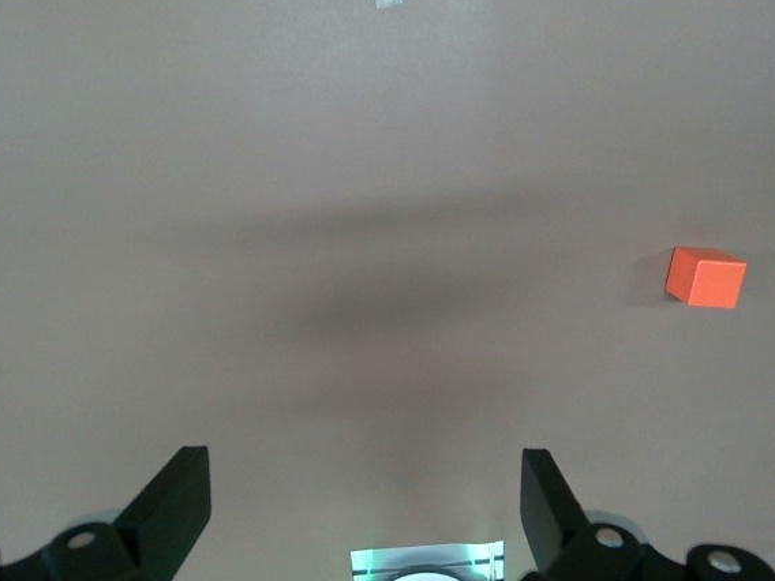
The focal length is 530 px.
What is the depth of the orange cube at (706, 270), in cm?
54.9
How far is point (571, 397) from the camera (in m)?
0.60
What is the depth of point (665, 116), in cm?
51.7
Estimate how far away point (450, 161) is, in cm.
52.3
